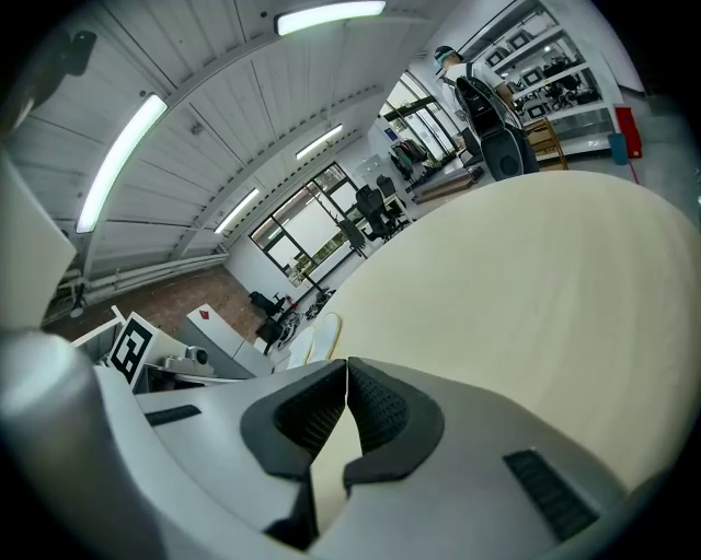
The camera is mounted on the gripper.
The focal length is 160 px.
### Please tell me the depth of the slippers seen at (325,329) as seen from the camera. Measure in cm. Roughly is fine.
51 centimeters

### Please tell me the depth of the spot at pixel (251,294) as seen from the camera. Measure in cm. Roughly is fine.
409 centimeters

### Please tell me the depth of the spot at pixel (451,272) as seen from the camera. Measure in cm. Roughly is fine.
32 centimeters

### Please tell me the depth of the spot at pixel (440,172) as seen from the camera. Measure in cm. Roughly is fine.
433 centimeters

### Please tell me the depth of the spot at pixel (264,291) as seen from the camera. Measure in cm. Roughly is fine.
474 centimeters

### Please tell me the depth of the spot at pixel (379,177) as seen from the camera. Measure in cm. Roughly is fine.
297 centimeters

